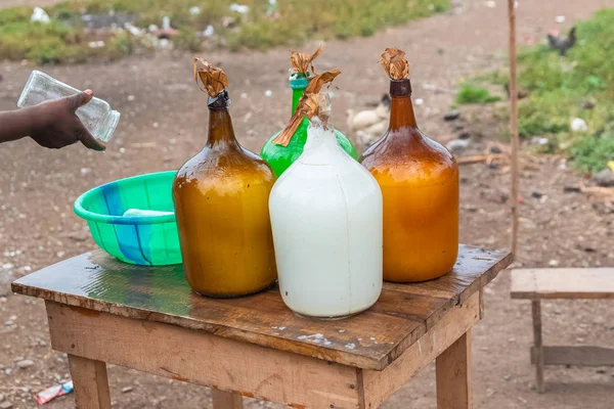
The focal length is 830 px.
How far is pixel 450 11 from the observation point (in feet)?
36.3

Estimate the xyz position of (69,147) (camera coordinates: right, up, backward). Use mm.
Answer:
(-1783, 426, -6223)

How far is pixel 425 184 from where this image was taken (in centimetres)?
171

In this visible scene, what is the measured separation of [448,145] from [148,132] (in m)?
2.31

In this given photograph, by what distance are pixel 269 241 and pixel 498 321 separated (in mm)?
2283

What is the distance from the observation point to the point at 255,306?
172 centimetres

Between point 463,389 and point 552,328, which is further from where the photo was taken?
point 552,328

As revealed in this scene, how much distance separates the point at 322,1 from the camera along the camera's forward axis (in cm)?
1074

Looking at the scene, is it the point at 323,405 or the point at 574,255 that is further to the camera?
the point at 574,255

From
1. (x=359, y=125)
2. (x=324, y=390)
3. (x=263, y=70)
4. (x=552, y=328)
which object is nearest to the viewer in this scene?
(x=324, y=390)

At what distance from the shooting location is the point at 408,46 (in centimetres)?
916

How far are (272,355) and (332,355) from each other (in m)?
0.18

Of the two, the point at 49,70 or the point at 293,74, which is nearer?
the point at 293,74

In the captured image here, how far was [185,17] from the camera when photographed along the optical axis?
33.2 ft

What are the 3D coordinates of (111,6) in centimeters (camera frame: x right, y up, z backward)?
(-262, 265, -1112)

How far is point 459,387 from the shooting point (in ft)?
6.79

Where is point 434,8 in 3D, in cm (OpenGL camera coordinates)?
(169, 260, -1103)

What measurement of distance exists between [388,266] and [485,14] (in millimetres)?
9521

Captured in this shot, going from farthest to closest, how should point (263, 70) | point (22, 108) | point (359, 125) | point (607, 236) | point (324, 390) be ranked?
point (263, 70) → point (359, 125) → point (607, 236) → point (22, 108) → point (324, 390)

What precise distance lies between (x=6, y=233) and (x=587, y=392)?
126 inches

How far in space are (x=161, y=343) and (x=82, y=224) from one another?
3.26 metres

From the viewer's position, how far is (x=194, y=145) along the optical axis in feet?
20.0

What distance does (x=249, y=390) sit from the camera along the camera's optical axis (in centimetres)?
172
